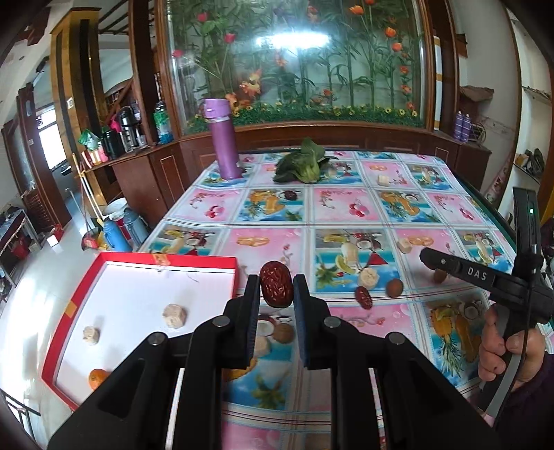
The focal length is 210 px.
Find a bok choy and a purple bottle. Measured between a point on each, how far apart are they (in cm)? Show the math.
Bok choy: at (304, 164), depth ~ 45.7 cm
Purple bottle: at (224, 138), depth ~ 49.5 cm
Offset across the image ~ 21.1 cm
Depth offset = 49.5 - 45.7 = 3.8 cm
Total distance = sqrt(offset across the image**2 + depth offset**2) = sqrt(21.1**2 + 3.8**2) = 21.4 cm
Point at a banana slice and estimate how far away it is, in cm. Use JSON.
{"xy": [367, 278], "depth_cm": 24.7}
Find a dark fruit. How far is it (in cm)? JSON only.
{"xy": [289, 195], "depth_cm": 44.3}
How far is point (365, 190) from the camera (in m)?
0.45
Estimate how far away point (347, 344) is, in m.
0.06
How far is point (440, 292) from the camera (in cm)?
22.1
